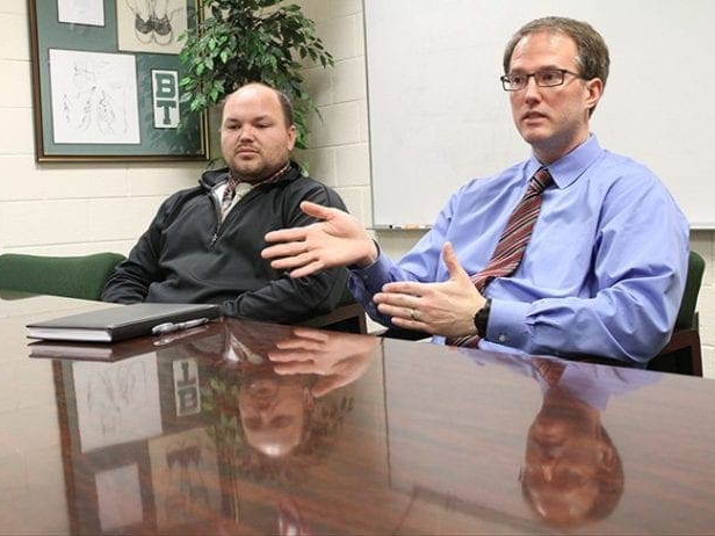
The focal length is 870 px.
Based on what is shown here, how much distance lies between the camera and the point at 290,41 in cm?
393

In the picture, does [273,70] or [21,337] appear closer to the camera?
[21,337]

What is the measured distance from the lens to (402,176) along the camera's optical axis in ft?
12.2

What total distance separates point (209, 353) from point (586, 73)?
118 cm

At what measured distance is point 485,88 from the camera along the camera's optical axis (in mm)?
3361

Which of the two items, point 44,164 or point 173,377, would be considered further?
point 44,164

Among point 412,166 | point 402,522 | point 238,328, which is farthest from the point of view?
point 412,166

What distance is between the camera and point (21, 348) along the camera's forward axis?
54.2 inches

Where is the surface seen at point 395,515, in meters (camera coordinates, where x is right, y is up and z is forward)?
(0.03, -0.17, 0.58)

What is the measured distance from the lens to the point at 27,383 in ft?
3.59

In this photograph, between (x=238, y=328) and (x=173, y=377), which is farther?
(x=238, y=328)

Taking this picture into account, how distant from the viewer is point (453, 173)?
138 inches

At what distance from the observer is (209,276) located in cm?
258

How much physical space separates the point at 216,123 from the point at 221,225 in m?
1.77

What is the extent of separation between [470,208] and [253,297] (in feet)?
2.08

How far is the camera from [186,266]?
104 inches

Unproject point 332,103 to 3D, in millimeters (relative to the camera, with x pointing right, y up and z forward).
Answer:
(-117, 769, 4059)

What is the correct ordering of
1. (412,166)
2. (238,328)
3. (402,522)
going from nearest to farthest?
1. (402,522)
2. (238,328)
3. (412,166)

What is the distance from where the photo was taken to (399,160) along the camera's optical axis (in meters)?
3.73

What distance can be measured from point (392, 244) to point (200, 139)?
44.5 inches

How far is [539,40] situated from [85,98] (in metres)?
2.52

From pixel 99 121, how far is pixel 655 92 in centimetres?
240

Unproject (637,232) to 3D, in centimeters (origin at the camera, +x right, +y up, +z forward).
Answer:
(55, 7, 169)
